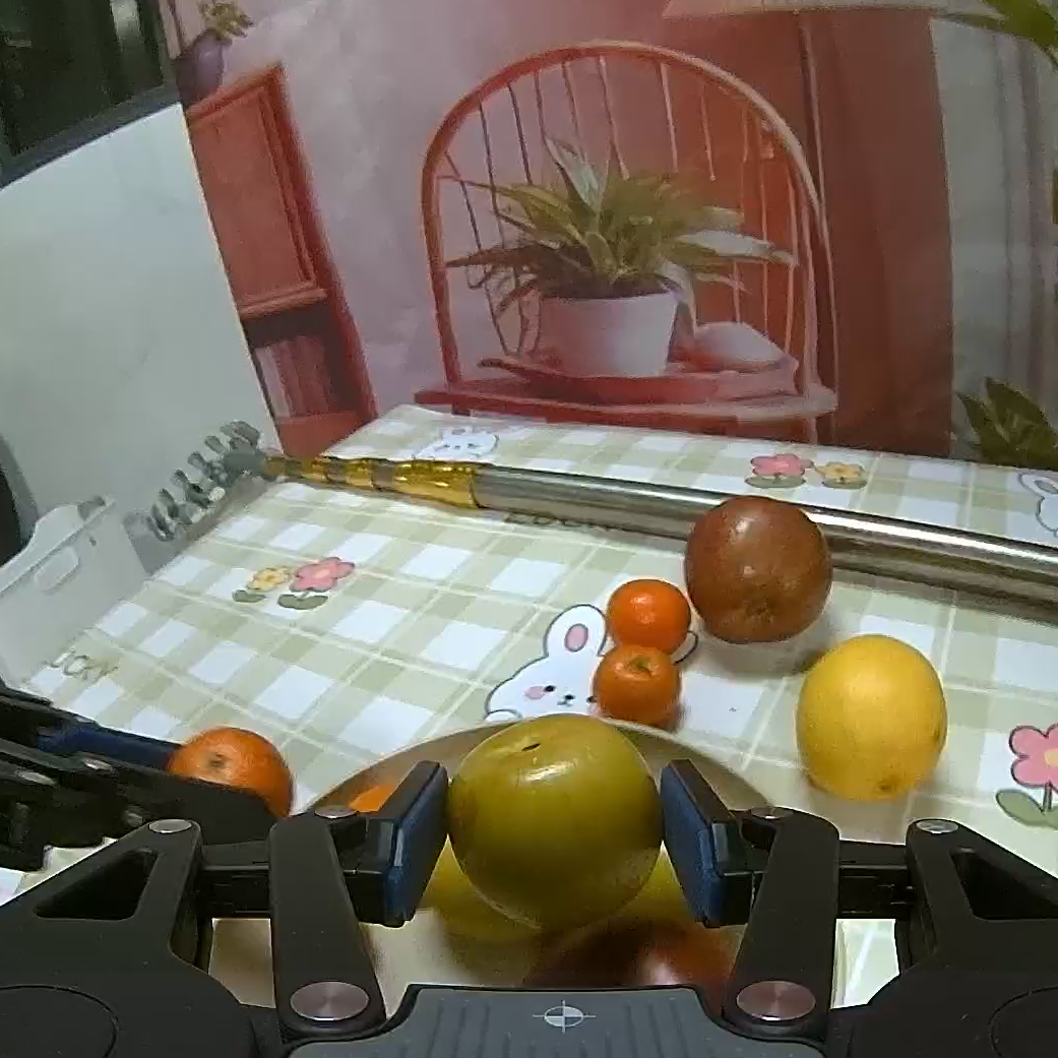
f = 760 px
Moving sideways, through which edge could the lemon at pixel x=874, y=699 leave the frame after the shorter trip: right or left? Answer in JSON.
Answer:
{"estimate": "right"}
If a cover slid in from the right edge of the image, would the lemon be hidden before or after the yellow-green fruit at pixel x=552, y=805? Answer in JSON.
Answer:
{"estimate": "before"}
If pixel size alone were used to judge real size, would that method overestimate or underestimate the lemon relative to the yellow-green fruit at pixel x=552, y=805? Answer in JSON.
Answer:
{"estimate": "underestimate"}
